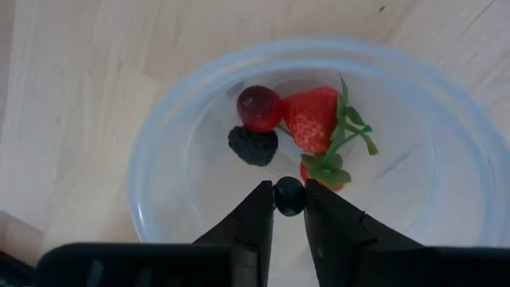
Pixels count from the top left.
[request] Give me the longest visible dimension of the dark knobbly berry at pixel [253, 146]. [centimeters]
[reply] 2.6 centimetres
[request] Could a parallel gripper set to 3.6 centimetres close around the red cherry at pixel [259, 108]? (yes/no)
[reply] Yes
[request] Say which is nearer to the lens: the strawberry at pixel [315, 120] or the cup at pixel [159, 159].
[reply] The strawberry
[request] From the camera, how far is the dark knobbly berry at pixel [253, 146]? [centimeters]
[reply] 13.4 centimetres
